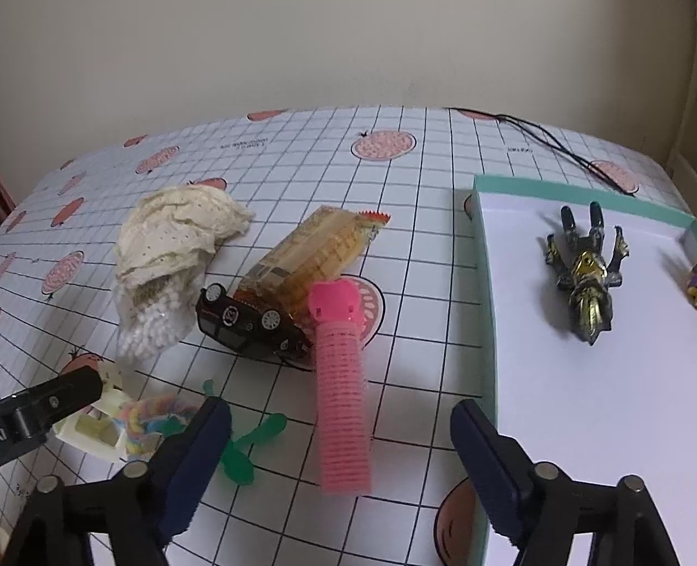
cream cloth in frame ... Yes
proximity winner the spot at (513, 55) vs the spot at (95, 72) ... spot at (513, 55)
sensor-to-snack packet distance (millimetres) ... 191
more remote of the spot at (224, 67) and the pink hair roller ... spot at (224, 67)
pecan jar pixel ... Not visible
